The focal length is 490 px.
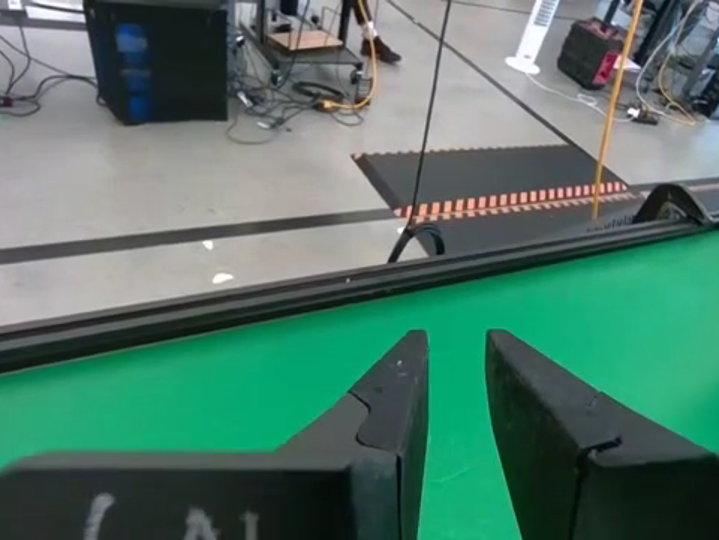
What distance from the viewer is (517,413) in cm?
8.0

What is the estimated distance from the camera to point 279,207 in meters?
1.939

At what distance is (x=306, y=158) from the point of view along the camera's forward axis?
7.404 ft

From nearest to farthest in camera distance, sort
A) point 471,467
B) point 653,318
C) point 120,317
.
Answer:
point 471,467, point 120,317, point 653,318

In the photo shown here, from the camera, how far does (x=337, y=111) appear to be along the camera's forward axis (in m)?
2.657

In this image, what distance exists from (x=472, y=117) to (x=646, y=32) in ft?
7.587

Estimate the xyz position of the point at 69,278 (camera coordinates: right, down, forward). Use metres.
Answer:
(-0.858, 0.025, 1.531)

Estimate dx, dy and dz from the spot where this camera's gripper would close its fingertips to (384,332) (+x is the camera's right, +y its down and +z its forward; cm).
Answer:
(-0.2, 2.8, 26.9)

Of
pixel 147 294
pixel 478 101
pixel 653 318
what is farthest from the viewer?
pixel 478 101

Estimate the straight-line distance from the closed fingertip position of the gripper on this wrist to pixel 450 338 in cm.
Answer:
27.9

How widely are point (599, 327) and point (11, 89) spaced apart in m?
2.692

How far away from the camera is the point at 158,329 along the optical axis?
0.344 meters

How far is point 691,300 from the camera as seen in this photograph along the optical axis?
0.464 m

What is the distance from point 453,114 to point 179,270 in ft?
6.425

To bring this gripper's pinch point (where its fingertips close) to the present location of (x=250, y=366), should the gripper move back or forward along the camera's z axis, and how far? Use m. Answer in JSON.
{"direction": "forward", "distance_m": 0.230}

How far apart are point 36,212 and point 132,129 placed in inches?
25.17

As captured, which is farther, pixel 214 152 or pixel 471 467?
pixel 214 152

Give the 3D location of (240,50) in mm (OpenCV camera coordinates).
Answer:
(-656, -1224, 2781)

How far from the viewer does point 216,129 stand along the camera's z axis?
2.308m

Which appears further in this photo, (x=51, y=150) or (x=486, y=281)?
(x=51, y=150)

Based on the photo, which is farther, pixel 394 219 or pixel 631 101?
pixel 631 101

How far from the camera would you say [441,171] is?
92.19 inches

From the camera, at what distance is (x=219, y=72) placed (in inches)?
86.93

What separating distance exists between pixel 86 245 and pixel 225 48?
3.444ft

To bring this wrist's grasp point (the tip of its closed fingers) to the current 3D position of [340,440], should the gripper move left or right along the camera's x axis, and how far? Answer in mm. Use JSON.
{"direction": "left", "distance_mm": 24}

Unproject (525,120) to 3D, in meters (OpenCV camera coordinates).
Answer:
(1.060, -0.954, 3.008)

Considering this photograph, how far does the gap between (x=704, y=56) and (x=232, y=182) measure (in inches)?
154.69
